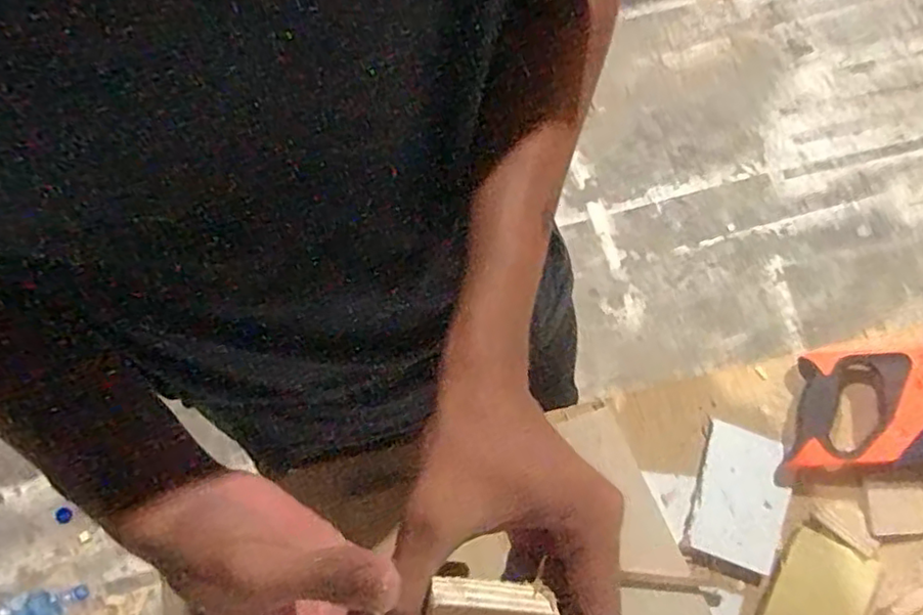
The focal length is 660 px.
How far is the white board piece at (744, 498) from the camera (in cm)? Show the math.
Opposite edges: (754, 432), (724, 565)
Real size ≈ 13.4 cm
Apparent size = √((754 − 724)² + (565 − 432)²) = 136 px
Distance = focal length × real size ÷ apparent size = 660 × 13.4 ÷ 136 = 65.0 cm
